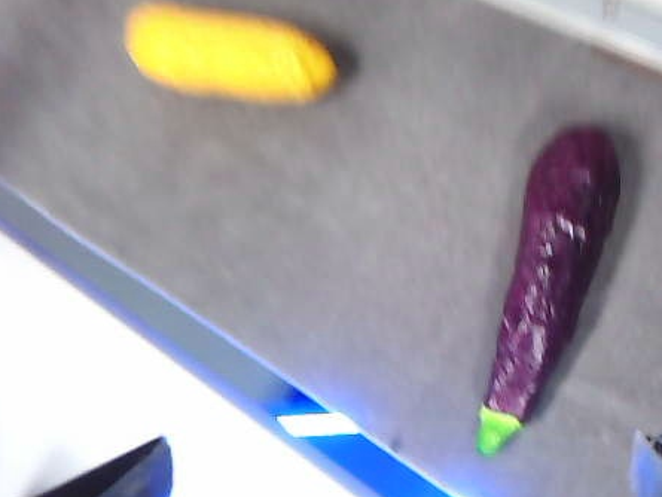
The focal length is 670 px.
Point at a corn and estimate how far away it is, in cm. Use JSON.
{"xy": [231, 55], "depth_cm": 36.5}
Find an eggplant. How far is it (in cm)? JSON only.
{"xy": [548, 281], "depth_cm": 31.2}
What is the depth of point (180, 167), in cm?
42.2
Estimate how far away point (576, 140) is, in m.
0.317
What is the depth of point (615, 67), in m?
0.341
